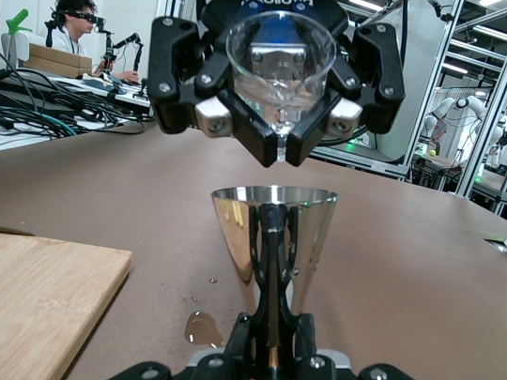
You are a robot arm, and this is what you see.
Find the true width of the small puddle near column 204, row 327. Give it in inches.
About 1.1 inches across.
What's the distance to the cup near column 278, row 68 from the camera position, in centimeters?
I'd say 20.3 centimeters.
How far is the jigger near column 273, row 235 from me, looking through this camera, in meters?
I'd say 0.115 meters.
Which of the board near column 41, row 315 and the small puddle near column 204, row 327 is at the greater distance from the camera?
The small puddle is the farther one.
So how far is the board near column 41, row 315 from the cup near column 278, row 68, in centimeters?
Estimated: 21.3 centimeters.
